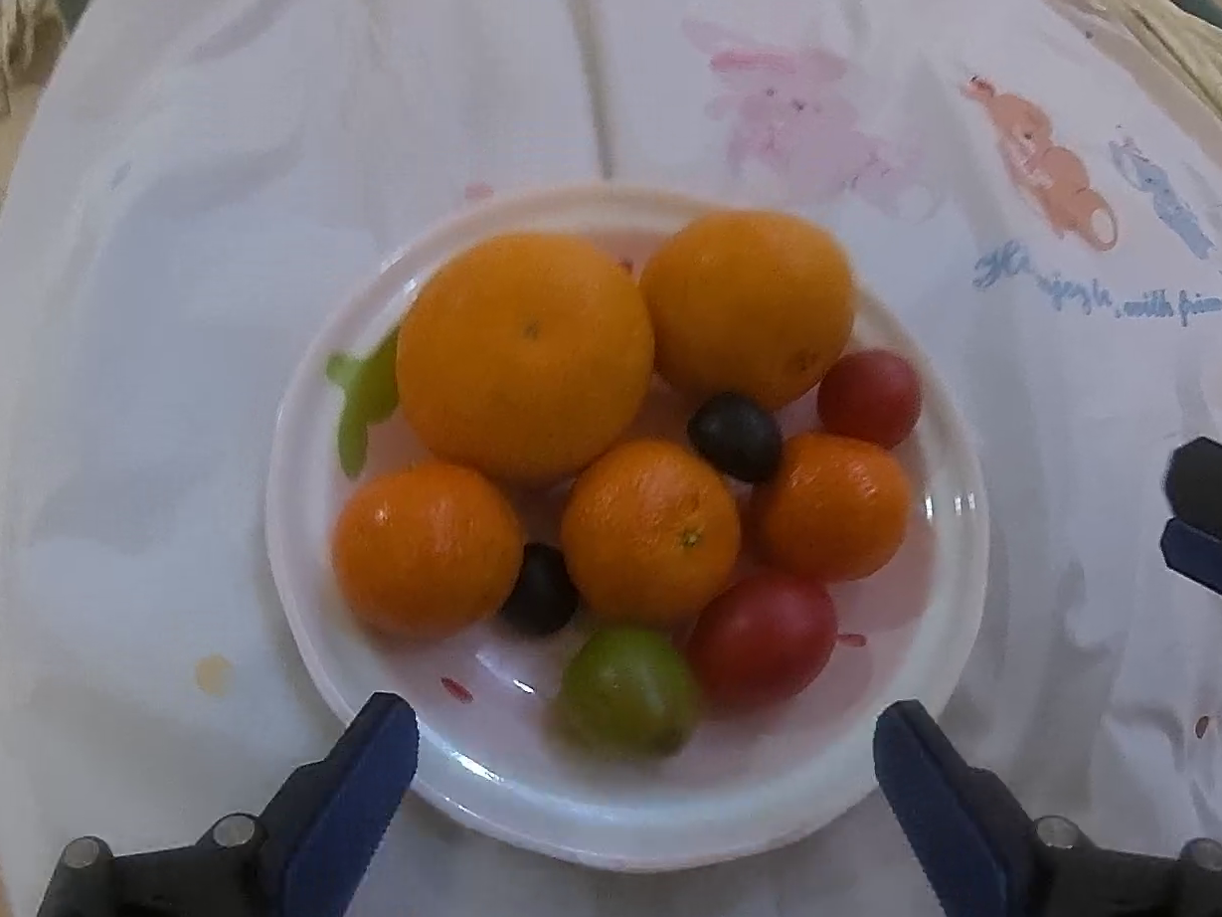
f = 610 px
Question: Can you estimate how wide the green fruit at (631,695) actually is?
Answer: about 0.031 m

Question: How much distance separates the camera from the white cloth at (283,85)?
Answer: about 0.164 m

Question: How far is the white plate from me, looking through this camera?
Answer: about 0.138 m

